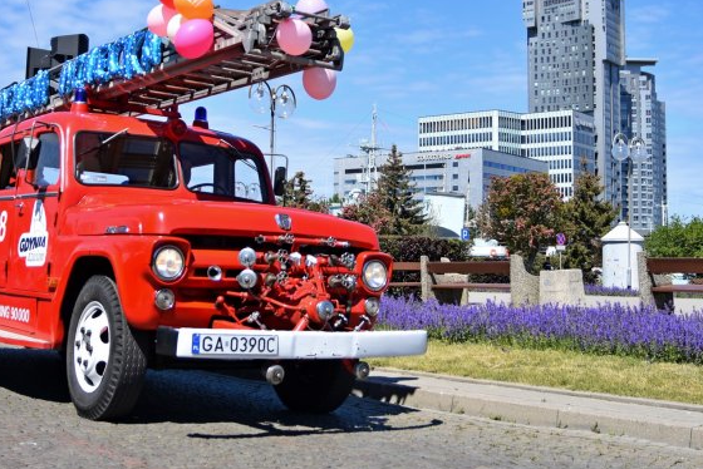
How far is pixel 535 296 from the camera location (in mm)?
15385

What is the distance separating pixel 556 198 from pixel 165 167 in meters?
54.7

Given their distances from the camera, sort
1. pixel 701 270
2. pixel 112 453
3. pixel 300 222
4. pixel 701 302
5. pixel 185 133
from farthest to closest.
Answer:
1. pixel 701 302
2. pixel 701 270
3. pixel 185 133
4. pixel 300 222
5. pixel 112 453

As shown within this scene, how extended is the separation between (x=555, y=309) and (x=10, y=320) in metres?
7.30

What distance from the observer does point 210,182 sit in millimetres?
8550

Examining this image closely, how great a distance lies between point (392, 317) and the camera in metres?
13.4

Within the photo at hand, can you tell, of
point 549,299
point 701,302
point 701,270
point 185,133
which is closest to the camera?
point 185,133

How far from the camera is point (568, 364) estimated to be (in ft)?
34.0

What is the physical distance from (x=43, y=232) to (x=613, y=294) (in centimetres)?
1979

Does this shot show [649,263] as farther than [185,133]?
Yes

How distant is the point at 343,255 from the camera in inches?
287

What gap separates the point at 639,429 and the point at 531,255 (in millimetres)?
54644

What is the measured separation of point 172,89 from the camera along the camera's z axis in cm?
888

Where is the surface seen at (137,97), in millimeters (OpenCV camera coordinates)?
(-2054, -1318, 9243)

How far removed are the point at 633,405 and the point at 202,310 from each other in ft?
12.2

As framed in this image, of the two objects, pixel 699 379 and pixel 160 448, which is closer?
pixel 160 448

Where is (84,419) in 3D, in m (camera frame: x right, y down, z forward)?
(-1.91, 1.32, 7.02)

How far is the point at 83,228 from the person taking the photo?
720 centimetres

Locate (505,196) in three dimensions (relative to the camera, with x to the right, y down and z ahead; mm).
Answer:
(9763, -2449, 62052)

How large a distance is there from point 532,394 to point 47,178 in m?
4.55

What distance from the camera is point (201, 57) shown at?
7748mm

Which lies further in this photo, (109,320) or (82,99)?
(82,99)

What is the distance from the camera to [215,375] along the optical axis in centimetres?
1053
